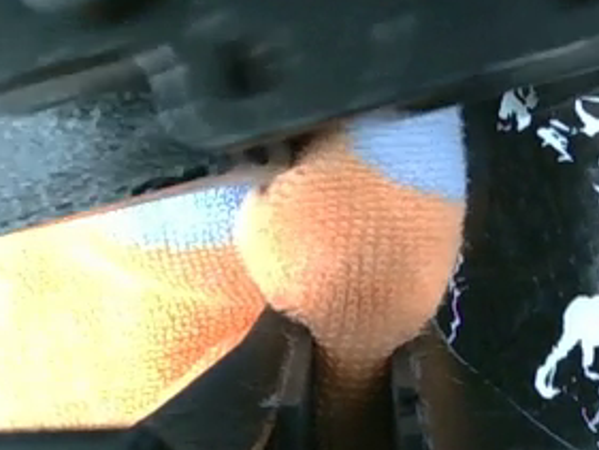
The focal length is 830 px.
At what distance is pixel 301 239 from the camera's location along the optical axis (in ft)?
0.364

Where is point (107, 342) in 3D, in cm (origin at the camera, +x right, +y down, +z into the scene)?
(-3.3, 2.0, 14.7)

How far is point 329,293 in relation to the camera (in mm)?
111

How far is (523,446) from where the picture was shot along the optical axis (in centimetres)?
7.8

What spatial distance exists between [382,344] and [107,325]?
55mm

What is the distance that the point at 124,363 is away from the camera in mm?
147

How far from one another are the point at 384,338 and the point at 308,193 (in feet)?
0.074

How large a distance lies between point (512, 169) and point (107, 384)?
0.263ft

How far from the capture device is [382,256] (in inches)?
4.28

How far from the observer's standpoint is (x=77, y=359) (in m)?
0.148

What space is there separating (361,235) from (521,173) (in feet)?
0.166

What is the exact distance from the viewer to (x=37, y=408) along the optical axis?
0.492 feet

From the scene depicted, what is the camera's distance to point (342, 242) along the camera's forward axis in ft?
0.356

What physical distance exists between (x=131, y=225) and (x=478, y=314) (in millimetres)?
63

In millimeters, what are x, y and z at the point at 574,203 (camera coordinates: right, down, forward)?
(49, -4, 144)

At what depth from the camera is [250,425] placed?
3.36 inches

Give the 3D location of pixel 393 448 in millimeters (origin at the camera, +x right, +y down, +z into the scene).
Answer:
(12, 29, 109)

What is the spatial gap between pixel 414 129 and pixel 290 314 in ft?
0.108
